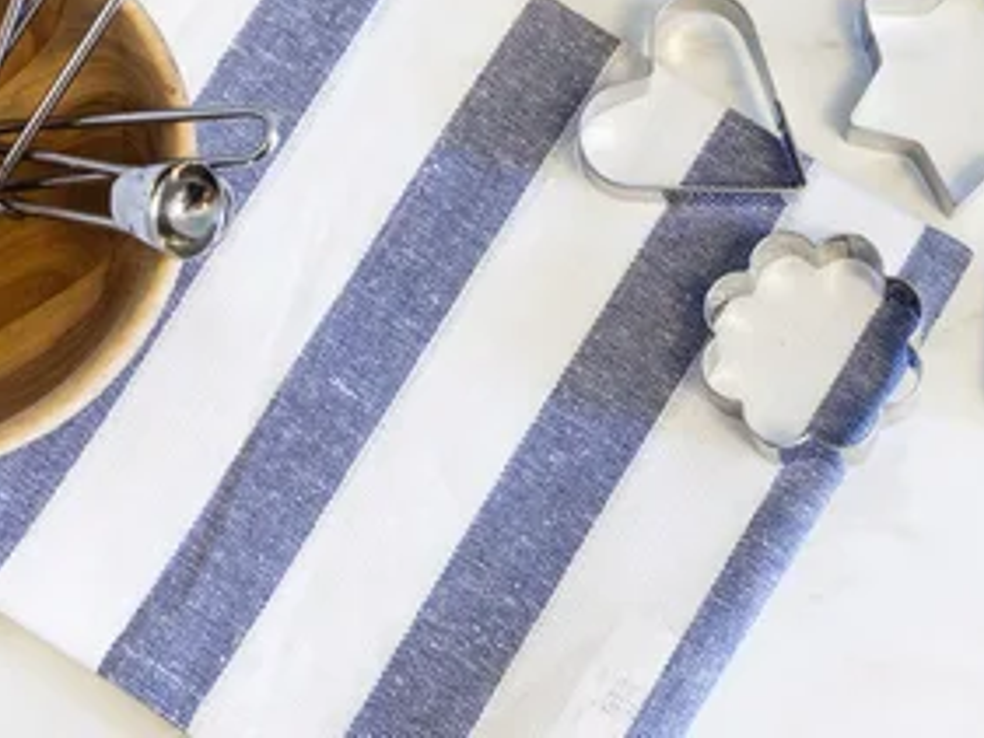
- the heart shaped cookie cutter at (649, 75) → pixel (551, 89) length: 2.3cm
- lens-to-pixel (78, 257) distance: 78.3cm
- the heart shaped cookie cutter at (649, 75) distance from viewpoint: 85.6cm
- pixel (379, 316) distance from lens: 84.4cm
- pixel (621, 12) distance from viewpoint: 88.1cm
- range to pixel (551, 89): 85.9cm
